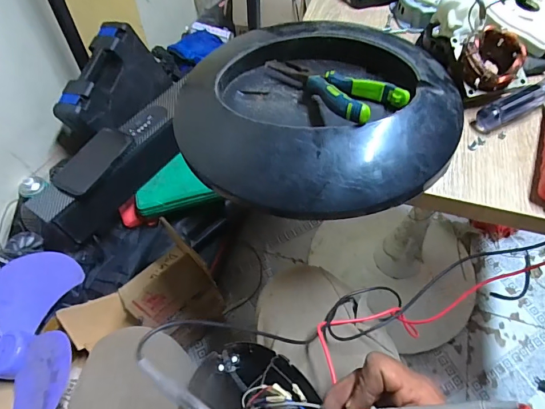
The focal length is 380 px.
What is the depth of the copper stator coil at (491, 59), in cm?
41.8
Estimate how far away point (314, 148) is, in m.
0.370
